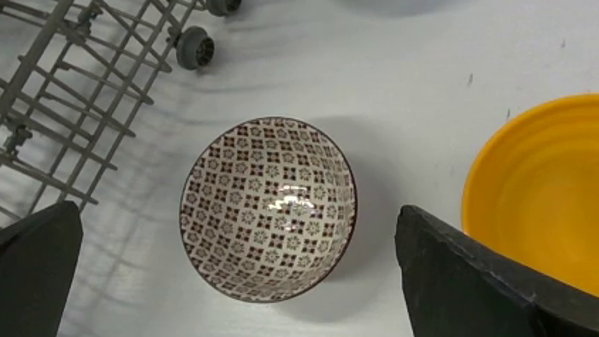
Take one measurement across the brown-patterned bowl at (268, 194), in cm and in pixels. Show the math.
Actual size ≈ 11.5 cm
Opposite edges: (268, 118), (268, 302)
Size in the image = 302 − 118 = 184 px
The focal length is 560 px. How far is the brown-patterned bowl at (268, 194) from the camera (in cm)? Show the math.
Depth = focal length × actual size ÷ size in the image = 560 × 11.5 ÷ 184 = 35.0 cm
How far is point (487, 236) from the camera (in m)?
0.286
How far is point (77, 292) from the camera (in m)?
0.443
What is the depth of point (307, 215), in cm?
37.3
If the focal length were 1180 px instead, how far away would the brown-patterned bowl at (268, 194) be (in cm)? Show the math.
Depth = focal length × actual size ÷ size in the image = 1180 × 11.5 ÷ 184 = 73.8 cm
